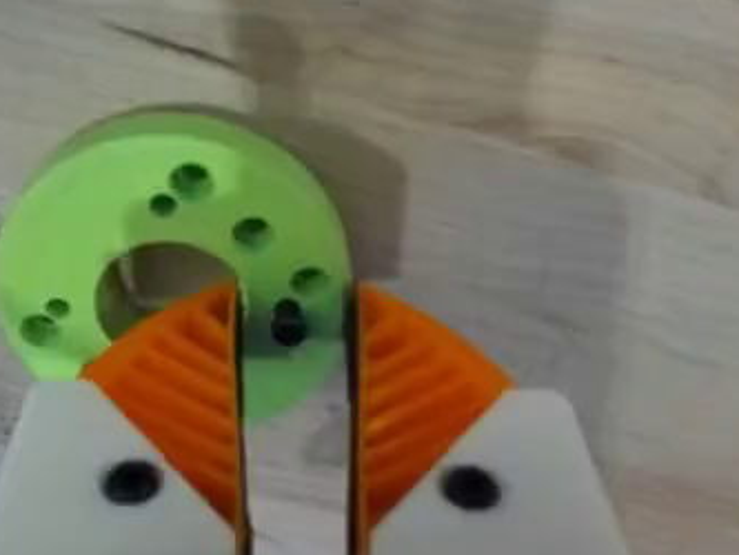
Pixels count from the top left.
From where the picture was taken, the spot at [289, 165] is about 18.8 cm away.
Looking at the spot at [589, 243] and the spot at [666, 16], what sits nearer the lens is the spot at [666, 16].
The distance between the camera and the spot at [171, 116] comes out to 18.3 cm.
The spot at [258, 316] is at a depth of 19.4 cm.
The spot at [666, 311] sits 23.5 cm from the camera.
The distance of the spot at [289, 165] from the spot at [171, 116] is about 2.9 cm.
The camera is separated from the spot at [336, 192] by 20.5 cm.
